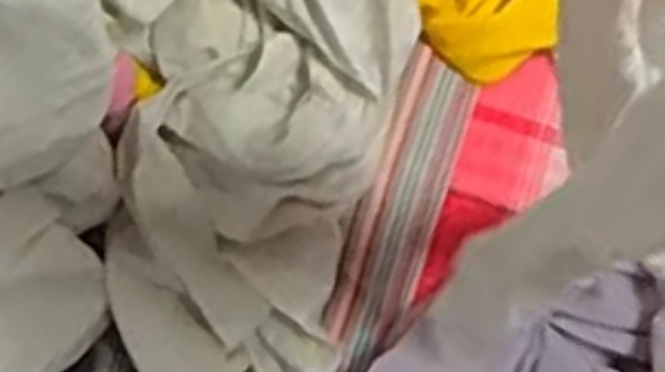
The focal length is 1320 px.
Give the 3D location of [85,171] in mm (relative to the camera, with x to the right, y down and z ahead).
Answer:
(-170, -10, 896)

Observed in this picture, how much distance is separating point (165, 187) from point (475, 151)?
262 millimetres

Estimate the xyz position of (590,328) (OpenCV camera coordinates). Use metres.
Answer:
(0.176, 0.098, 0.945)

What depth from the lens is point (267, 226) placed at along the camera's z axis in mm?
908

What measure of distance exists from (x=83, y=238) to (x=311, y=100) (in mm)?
185

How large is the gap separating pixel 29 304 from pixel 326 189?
0.22 metres

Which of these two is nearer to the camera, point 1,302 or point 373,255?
point 1,302

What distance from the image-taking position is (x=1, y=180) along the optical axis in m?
0.81

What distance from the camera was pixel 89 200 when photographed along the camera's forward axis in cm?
90.5

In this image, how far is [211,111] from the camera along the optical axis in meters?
0.90

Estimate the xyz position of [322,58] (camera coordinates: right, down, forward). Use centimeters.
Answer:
(-0.7, -8.6, 89.1)

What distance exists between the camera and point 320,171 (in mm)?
879

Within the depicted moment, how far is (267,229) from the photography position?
90.9 centimetres

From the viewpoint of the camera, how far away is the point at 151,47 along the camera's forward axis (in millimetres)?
926

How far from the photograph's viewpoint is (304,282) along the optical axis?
93.1 cm

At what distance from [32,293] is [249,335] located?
0.16 metres

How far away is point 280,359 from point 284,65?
207 mm

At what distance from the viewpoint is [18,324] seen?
845 millimetres

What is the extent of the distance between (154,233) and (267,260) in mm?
84
